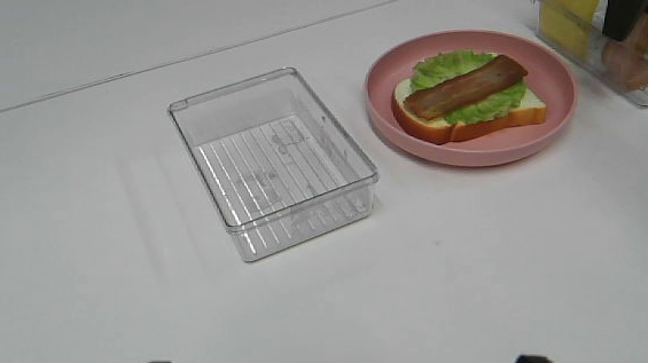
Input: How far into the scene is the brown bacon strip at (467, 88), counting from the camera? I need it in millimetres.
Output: 553 millimetres
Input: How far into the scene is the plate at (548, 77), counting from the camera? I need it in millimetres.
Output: 590 millimetres
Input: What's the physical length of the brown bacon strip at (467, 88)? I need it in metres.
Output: 0.121 metres
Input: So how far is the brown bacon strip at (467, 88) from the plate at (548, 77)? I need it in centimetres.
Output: 10.1 centimetres
